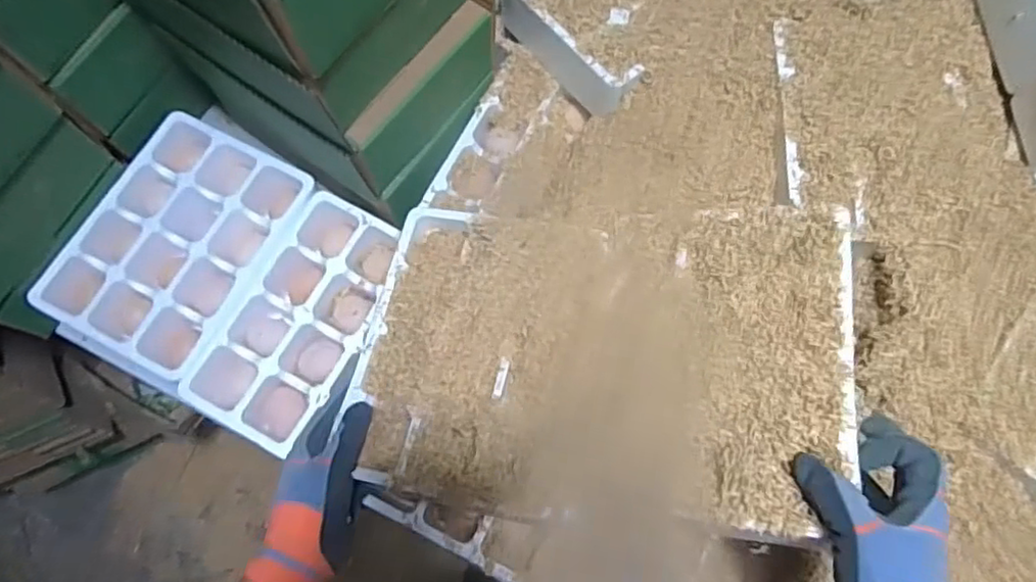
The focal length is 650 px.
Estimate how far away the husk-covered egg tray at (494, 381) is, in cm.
51.4
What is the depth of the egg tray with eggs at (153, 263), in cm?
67.4
